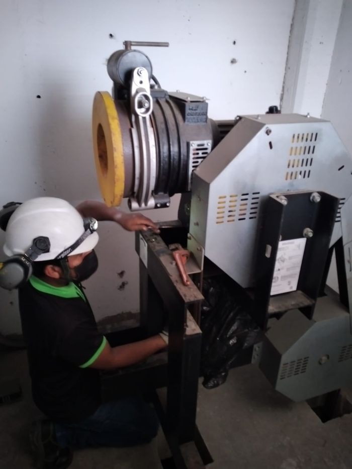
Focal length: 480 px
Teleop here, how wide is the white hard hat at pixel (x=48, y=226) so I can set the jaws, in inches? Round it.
Best guess: 8 inches.

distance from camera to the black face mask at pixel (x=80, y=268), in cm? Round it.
Somewhere near 161 centimetres.

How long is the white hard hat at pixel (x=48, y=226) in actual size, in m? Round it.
That's around 0.29 metres.

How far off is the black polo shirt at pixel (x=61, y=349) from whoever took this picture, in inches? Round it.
Roughly 61 inches.

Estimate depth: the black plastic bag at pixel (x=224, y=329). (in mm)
It's 1794 millimetres away.

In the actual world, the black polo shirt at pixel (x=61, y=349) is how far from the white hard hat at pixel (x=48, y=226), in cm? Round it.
About 40 centimetres, straight-line.

